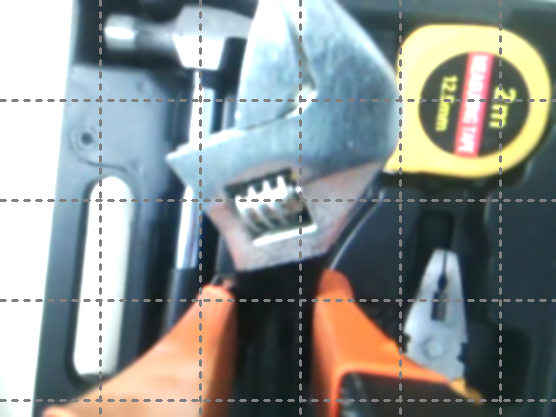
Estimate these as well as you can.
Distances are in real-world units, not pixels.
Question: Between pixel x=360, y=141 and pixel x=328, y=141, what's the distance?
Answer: Around 0.3 inches.

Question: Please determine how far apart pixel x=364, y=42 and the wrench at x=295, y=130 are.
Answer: It comes to 0.9 inches.

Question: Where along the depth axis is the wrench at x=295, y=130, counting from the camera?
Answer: Roughly 3.6 inches from the viewpoint.

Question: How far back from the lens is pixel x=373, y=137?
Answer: I'd say 3.6 inches.

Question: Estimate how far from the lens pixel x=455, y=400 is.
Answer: 2.5 inches or so.

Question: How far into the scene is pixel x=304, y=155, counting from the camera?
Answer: It's 3.7 inches away.

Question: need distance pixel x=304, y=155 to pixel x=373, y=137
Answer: Somewhere around 0.6 inches.

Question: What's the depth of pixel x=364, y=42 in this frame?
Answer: It's 3.4 inches away.

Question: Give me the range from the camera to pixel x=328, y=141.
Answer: About 3.6 inches.

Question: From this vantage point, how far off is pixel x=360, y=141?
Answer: Estimated at 3.6 inches.

